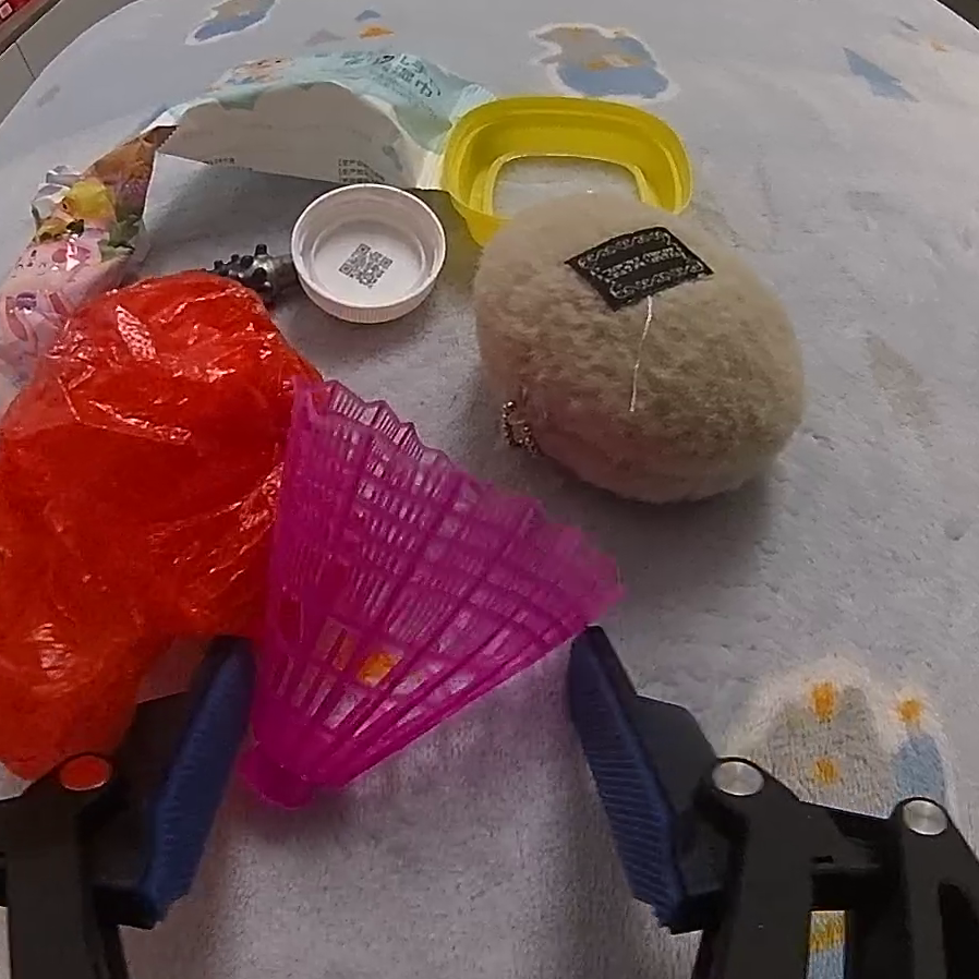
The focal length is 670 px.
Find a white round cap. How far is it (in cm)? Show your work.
Position in the image: (366, 246)
Opposite edges: (291, 253), (445, 253)
Size in pixels = 445 - 291 = 154 px
Physical size: about 4.1 cm
Depth = focal length * physical size / size in pixels = 670 * 4.1 / 154 = 17.8 cm
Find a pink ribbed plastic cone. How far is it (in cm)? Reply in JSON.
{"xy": [415, 585], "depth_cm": 9.8}
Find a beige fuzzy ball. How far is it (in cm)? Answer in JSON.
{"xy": [669, 394], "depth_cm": 10.6}
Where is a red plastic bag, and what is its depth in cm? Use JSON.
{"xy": [22, 591], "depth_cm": 8.9}
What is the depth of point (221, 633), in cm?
10.5
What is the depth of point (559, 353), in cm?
11.5
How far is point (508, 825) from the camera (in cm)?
11.0
